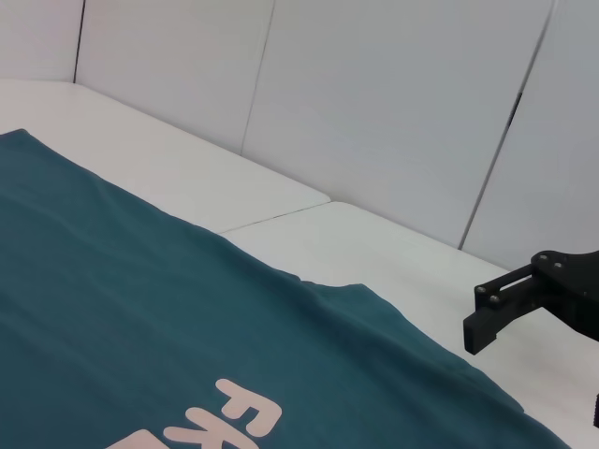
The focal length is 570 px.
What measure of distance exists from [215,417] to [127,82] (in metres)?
0.83

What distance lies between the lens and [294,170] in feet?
2.97

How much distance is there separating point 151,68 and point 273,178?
12.82 inches

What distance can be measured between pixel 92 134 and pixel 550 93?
611 mm

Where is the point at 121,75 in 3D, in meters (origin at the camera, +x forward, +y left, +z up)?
(1.039, 0.311, 0.277)

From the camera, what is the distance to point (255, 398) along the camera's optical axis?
1.203 feet

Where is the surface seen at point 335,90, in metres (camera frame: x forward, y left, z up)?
(0.849, -0.063, 0.206)

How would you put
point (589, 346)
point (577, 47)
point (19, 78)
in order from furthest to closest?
point (19, 78)
point (577, 47)
point (589, 346)

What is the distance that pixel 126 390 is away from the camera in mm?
343

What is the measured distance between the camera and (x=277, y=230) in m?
0.67

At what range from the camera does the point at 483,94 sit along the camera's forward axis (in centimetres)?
74.8

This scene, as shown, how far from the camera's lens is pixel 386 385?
1.343 ft

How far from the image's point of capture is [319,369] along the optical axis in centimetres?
41.0

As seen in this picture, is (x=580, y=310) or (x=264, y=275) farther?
(x=264, y=275)

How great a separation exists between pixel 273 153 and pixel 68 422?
658 mm

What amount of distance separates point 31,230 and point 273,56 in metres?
0.52

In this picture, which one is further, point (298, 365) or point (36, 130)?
point (36, 130)

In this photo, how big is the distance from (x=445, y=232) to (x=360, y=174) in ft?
0.49

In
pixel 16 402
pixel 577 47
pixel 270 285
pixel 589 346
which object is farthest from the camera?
pixel 577 47

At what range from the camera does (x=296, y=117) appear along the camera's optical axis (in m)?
0.89

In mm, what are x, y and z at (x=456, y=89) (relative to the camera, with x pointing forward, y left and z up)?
(763, -216, 185)

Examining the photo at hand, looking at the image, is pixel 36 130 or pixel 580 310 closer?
pixel 580 310

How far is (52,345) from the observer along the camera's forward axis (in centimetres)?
36.3
